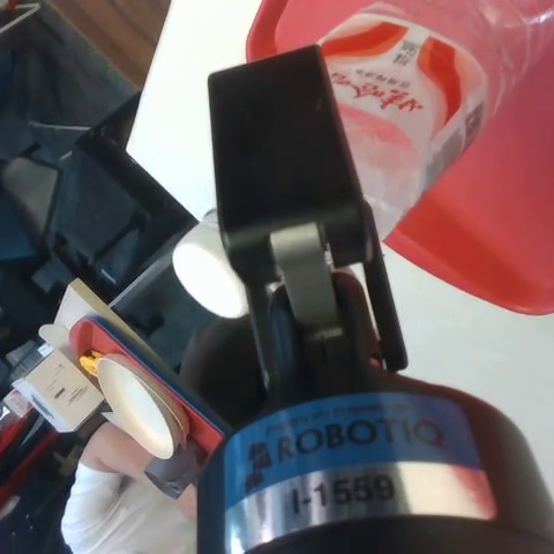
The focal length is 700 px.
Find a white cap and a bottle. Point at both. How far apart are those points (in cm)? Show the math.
White cap: at (203, 270), depth ~ 22.4 cm
Bottle: at (421, 69), depth ~ 24.7 cm
Gap in the image plane ~ 10.3 cm
Depth gap = 24.7 - 22.4 = 2.3 cm
Distance = sqrt(gap in the image plane**2 + depth gap**2) = sqrt(10.3**2 + 2.3**2) = 10.6 cm
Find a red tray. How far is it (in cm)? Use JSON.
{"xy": [499, 230], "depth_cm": 44.0}
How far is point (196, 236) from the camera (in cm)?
22.1
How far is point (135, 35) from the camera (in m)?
0.60
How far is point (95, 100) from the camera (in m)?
2.20
